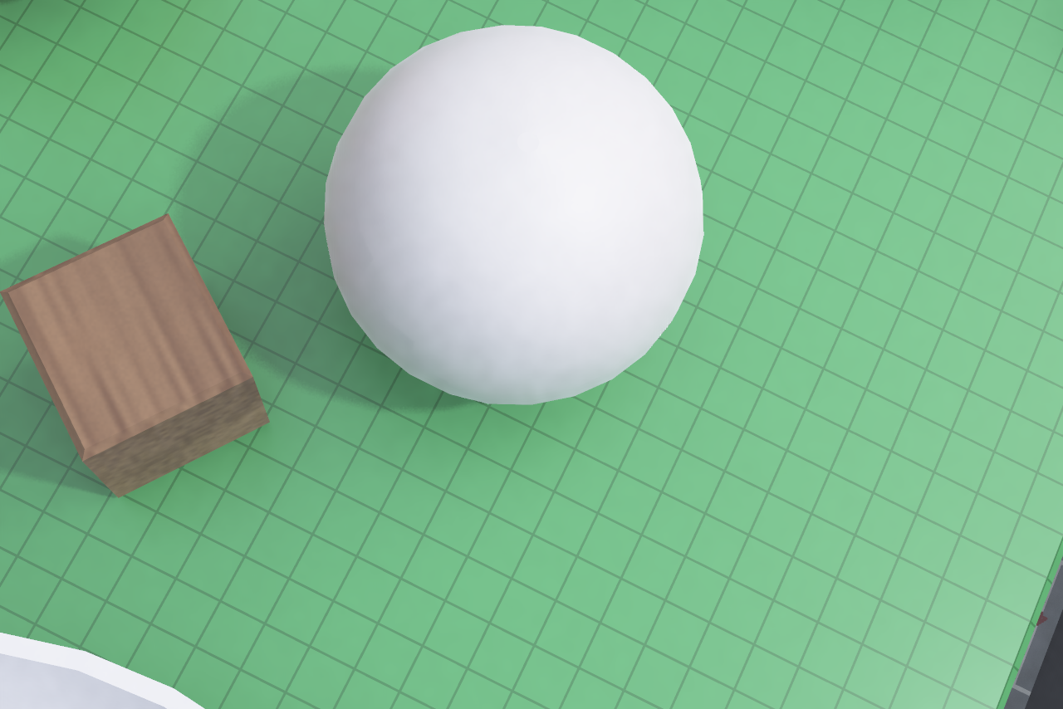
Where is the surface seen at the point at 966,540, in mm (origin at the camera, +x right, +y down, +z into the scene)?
(84, 36, 303)

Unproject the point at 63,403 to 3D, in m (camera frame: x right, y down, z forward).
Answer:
(-0.077, 0.008, 0.260)

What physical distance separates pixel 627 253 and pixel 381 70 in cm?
9.2

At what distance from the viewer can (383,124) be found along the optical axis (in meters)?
0.255

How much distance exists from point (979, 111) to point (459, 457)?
0.431 ft

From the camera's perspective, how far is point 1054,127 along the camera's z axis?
328mm

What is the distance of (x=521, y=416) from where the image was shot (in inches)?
11.91

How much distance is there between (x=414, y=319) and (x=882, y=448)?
0.341 ft

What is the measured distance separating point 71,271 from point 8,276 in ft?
0.141

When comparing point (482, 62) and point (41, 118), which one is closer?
point (482, 62)

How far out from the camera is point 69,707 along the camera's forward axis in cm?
24.8

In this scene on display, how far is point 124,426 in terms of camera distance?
259 mm

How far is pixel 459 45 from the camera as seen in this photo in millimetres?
260

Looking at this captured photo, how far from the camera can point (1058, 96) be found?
12.98 inches

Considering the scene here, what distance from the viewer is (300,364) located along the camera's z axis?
0.991 ft

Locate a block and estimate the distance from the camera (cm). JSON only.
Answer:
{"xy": [136, 356], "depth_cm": 26.3}

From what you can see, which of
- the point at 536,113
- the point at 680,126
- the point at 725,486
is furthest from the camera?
the point at 725,486

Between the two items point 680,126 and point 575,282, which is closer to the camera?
point 575,282
